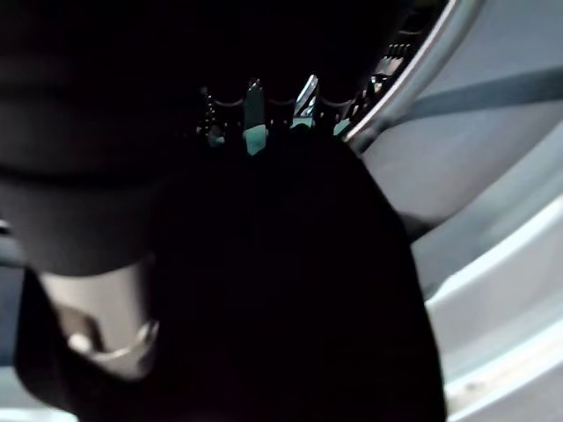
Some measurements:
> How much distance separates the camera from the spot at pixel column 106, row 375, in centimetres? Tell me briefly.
Estimated at 9.3 cm.
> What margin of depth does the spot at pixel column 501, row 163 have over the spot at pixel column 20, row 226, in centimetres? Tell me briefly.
10.2 cm more distance.
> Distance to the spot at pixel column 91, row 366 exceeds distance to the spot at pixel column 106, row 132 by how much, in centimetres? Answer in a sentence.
The spot at pixel column 91, row 366 sits 4.3 cm further back.
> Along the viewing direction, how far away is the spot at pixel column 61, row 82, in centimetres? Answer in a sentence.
It's about 4.6 cm away.
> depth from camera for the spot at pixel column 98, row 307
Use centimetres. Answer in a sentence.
That's 7.3 cm.
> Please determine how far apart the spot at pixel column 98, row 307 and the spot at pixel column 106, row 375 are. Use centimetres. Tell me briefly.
Around 3.7 cm.
